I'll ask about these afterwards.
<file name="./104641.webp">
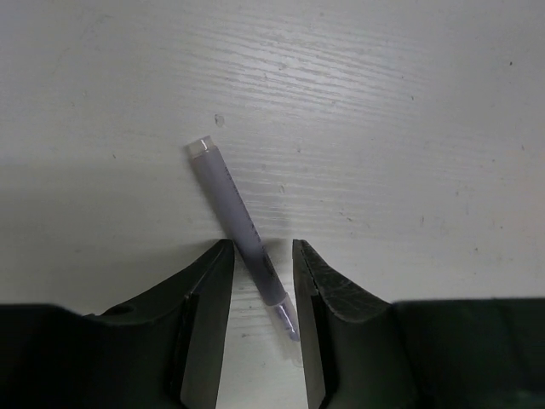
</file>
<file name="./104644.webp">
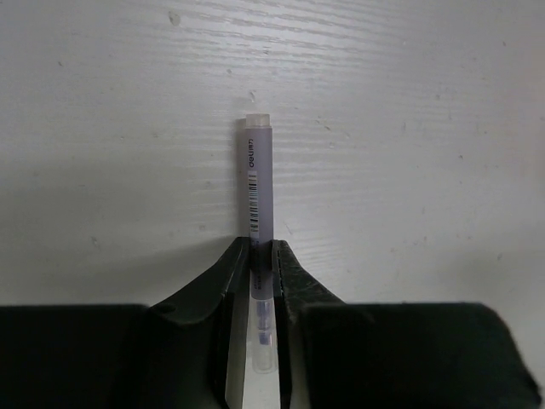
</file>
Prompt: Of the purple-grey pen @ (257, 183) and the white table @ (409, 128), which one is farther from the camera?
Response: The farther one is the white table.

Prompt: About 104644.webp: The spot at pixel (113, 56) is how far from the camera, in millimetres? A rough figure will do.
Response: I'd say 123mm.

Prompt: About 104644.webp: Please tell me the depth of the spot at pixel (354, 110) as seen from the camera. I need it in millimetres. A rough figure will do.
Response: Somewhere near 160mm.

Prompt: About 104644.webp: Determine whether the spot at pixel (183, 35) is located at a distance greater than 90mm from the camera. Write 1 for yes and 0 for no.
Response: 1

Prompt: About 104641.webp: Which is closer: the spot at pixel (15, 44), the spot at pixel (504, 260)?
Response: the spot at pixel (15, 44)

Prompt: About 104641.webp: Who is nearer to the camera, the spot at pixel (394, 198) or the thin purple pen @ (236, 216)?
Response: the thin purple pen @ (236, 216)

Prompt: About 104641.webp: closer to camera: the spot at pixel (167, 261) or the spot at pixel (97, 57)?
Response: The spot at pixel (97, 57) is closer to the camera.

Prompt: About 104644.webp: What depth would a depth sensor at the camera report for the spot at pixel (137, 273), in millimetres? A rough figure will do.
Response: Depth: 146mm.

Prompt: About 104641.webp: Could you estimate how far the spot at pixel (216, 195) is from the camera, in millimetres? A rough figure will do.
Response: About 145mm from the camera.

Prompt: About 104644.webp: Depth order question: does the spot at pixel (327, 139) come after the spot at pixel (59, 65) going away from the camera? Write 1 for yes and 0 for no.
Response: 1

